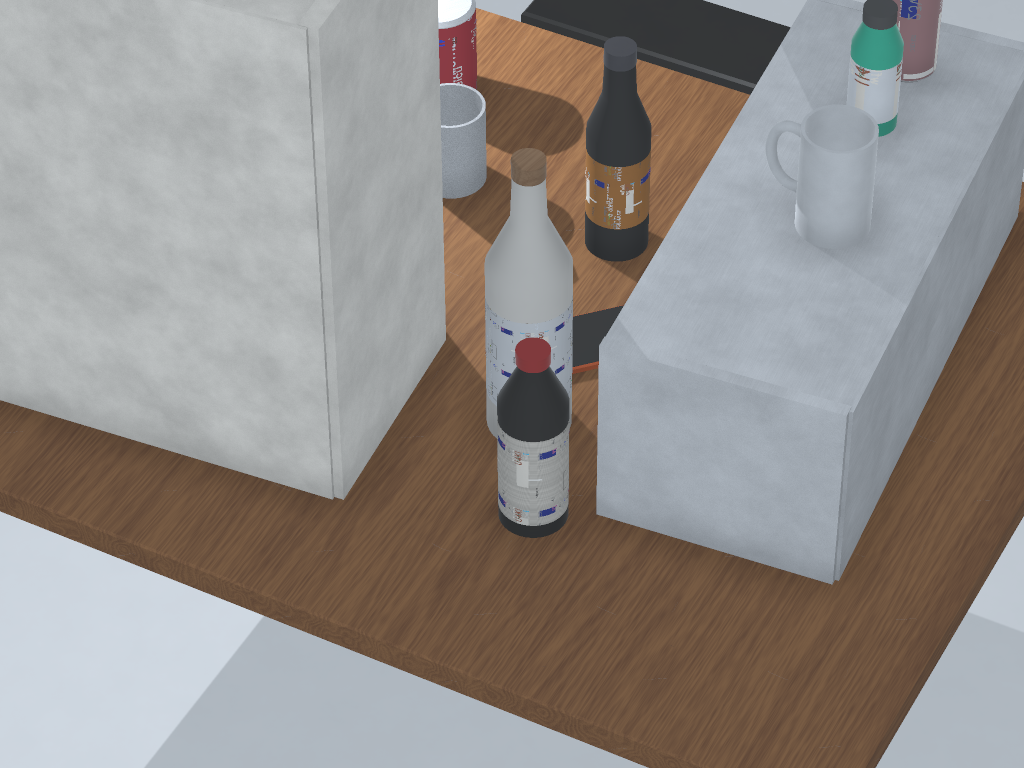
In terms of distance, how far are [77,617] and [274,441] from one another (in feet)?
4.017

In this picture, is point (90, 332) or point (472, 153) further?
point (472, 153)

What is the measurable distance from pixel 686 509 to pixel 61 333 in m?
0.567

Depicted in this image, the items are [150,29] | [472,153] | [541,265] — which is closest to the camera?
[150,29]

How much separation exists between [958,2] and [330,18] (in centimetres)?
249.6

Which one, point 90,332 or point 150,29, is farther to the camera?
point 90,332

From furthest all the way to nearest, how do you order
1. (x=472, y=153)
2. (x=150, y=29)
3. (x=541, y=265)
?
(x=472, y=153), (x=541, y=265), (x=150, y=29)

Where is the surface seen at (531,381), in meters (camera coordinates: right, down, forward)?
(0.016, -0.002, 2.900)

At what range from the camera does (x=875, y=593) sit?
2955 mm

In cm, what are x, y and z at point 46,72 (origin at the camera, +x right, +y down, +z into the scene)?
(-37.9, -25.3, 283.3)

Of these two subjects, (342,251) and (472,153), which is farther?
(472,153)

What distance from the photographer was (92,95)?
9.282ft

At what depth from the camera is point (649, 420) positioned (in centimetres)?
292.3

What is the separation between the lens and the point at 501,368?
302.9 cm

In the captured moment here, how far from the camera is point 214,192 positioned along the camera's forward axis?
9.338 feet

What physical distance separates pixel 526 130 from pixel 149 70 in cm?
69.5

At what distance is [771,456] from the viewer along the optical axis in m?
2.892

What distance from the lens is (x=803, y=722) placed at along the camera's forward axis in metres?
2.850

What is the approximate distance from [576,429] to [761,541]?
228 mm

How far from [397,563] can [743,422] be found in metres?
0.331

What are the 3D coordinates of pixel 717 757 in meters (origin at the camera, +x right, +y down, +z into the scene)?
(0.167, 0.303, 2.823)

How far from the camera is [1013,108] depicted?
3.136 metres

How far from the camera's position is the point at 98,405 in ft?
10.117
